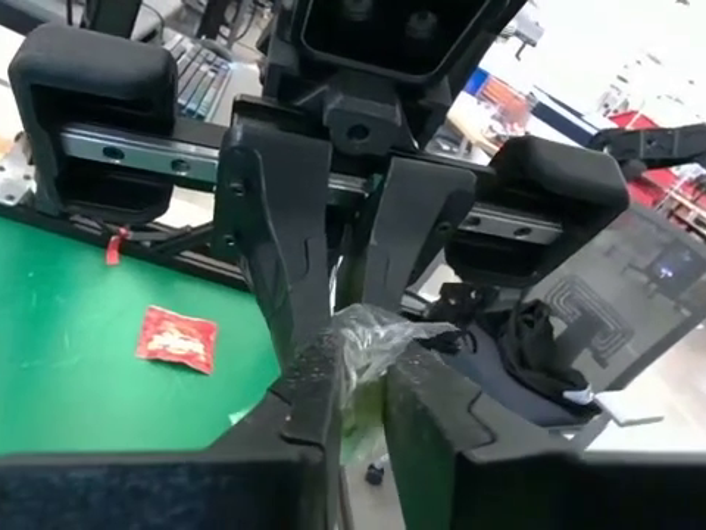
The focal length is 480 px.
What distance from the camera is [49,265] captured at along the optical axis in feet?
1.681

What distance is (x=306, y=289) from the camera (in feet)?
0.408

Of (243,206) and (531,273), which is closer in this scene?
(243,206)

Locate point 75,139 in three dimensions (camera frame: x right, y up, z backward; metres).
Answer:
(-0.081, 0.037, -0.134)

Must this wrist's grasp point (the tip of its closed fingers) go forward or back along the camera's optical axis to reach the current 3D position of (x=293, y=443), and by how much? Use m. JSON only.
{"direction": "back", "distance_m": 0.051}

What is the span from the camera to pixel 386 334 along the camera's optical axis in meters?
0.100

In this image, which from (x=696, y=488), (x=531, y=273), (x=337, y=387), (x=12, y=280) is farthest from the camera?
(x=12, y=280)

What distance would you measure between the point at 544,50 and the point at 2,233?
3899 millimetres

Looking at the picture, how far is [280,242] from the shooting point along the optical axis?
128mm

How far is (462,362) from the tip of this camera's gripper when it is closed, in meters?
1.449

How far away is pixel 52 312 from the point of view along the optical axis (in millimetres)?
466

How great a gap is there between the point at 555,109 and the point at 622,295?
91.1 centimetres

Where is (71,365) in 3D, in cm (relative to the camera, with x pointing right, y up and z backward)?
(-27.0, -9.7, -43.4)

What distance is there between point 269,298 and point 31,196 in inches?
22.31

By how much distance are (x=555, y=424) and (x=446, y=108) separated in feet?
4.832

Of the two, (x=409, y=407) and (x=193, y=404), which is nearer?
(x=409, y=407)

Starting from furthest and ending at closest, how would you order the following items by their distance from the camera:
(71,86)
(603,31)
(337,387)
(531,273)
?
(603,31), (531,273), (71,86), (337,387)

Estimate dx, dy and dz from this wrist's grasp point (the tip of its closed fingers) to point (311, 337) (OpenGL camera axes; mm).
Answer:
(-13, 2, -11)

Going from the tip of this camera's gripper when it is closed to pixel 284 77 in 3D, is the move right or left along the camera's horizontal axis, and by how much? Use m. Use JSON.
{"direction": "left", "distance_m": 0.022}

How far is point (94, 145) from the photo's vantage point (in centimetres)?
13.6

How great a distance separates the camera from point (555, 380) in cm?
145.8

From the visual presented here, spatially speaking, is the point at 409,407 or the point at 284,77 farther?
the point at 284,77

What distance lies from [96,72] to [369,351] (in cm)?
9.8

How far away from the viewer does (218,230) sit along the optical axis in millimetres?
150

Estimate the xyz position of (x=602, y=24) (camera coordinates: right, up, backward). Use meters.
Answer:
(1.775, 1.721, -3.537)

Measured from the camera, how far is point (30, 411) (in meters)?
0.381

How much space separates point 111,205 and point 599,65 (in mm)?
4214
